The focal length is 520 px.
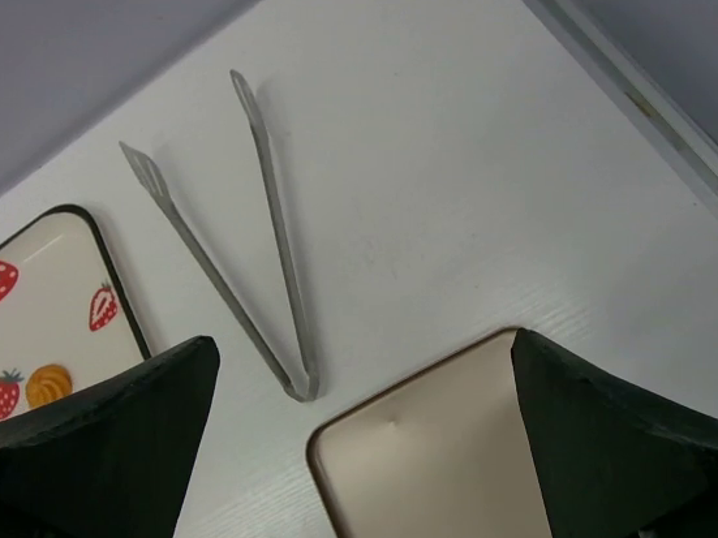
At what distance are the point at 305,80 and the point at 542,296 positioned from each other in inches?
10.53

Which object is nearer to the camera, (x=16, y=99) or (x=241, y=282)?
(x=241, y=282)

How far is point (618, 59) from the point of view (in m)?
0.381

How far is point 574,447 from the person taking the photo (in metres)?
0.101

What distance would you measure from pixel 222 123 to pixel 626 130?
1.075 ft

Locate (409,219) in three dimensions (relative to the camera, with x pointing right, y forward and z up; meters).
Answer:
(0.038, 0.387, 0.037)

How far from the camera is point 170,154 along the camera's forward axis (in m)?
0.468

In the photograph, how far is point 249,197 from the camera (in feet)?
1.421

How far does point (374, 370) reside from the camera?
369 mm

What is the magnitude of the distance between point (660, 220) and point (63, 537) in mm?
365

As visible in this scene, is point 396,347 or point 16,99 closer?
point 396,347

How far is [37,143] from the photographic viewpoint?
0.495 metres

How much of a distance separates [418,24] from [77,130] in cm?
33.5

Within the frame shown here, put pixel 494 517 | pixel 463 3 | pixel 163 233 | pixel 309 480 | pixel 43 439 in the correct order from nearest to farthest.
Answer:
pixel 43 439, pixel 494 517, pixel 309 480, pixel 463 3, pixel 163 233

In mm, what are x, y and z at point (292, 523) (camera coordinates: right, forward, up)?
(-47, 361, -179)

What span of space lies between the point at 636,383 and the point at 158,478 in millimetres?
303

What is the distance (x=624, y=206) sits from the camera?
34.5 cm

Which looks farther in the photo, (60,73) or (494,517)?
(60,73)

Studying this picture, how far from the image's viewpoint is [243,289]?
16.32 inches

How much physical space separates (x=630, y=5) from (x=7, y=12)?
1.497ft

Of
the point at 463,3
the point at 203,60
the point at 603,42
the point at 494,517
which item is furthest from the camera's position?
the point at 203,60

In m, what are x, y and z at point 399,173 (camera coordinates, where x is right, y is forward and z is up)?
(0.031, 0.399, 0.073)

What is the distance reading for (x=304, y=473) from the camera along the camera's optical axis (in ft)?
1.201
